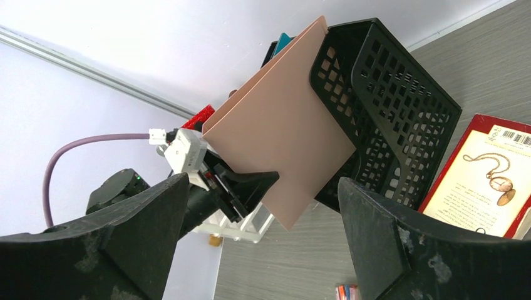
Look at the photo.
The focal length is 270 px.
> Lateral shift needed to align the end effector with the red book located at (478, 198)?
Right 309 mm.
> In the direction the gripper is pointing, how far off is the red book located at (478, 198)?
112 mm.
